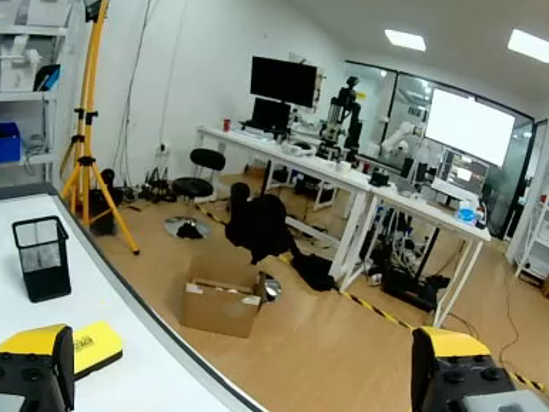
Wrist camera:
the spot at (176, 19)–the spot at (146, 184) distance (m): 1.70
the spot at (244, 397) depth (from camera) (m): 0.31
estimated depth of the spot at (176, 19) (m): 2.40
more distant of the spot at (491, 223) / the spot at (395, 187): spot at (491, 223)
depth at the spot at (146, 184) (m): 2.79
point-to-point distance the spot at (297, 196)–the spot at (244, 397) (m): 3.66
